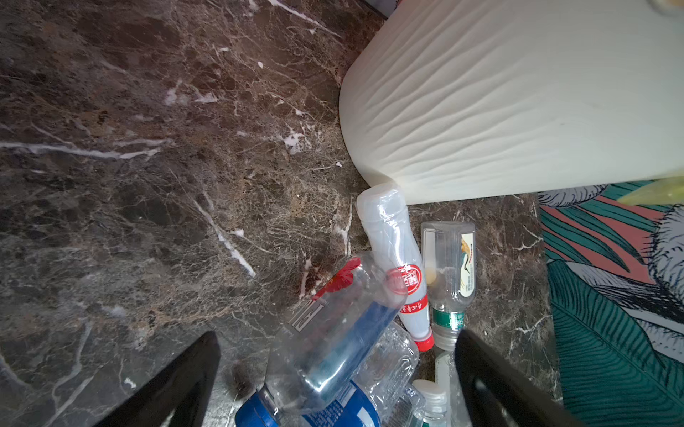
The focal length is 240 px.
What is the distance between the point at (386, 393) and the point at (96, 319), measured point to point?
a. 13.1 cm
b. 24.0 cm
b
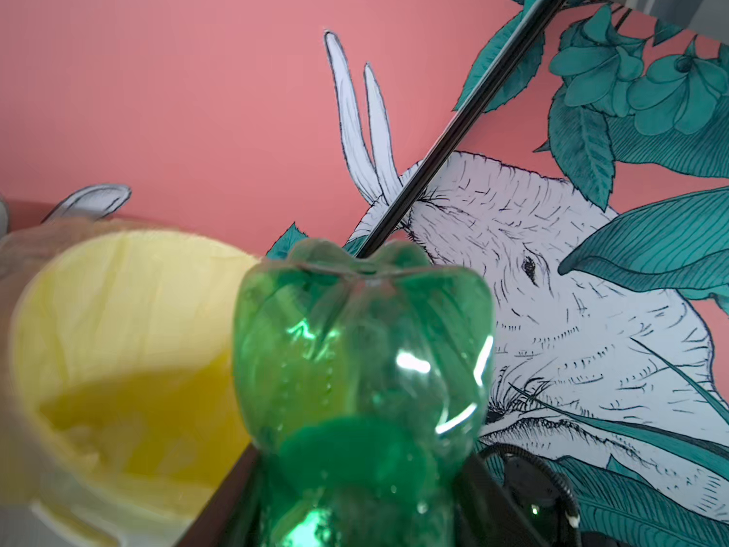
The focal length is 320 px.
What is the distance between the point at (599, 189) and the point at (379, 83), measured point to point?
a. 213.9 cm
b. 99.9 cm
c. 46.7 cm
c
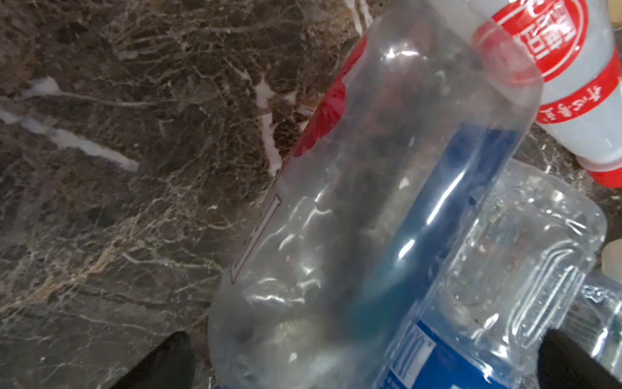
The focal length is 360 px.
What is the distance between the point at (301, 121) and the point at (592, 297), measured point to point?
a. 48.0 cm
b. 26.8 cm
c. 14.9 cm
c
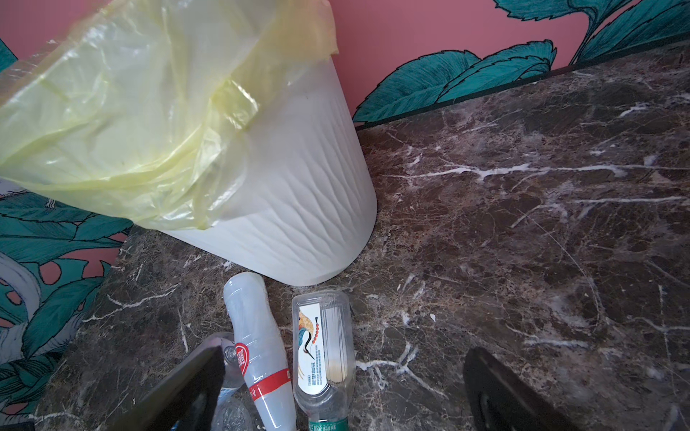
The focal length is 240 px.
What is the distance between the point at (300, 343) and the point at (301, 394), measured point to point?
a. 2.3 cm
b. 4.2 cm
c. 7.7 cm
b
